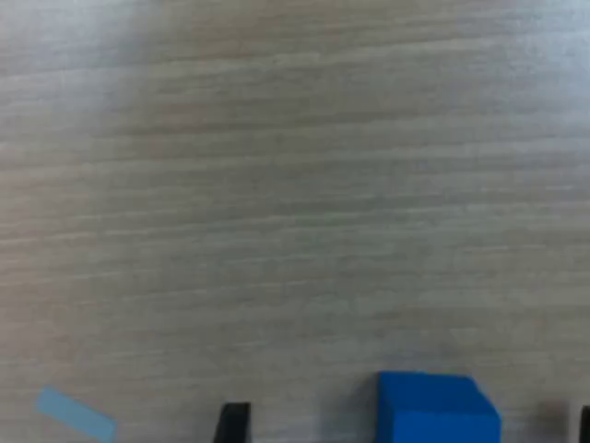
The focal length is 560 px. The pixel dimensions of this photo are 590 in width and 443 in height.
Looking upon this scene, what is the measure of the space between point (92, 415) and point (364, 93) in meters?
0.114

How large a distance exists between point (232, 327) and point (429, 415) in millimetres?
56

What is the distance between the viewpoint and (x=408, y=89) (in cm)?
14.6

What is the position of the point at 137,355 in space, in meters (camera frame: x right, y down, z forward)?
(-0.043, 0.036, 0.155)

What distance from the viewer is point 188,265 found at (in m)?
0.152

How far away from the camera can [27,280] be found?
153 millimetres

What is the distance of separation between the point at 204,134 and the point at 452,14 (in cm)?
7.0

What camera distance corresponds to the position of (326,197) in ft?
0.490

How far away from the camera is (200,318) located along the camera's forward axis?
6.05 inches

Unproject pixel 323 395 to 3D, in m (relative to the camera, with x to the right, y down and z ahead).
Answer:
(0.008, 0.048, 0.156)

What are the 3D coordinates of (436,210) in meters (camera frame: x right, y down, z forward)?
(0.038, -0.003, 0.149)

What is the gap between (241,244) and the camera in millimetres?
151

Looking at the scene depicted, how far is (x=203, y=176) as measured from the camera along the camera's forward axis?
149 millimetres

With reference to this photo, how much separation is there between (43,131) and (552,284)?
140mm

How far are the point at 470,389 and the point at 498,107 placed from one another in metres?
0.073

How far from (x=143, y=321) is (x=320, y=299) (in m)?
0.049

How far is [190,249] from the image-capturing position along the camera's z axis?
151mm

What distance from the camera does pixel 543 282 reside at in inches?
5.97
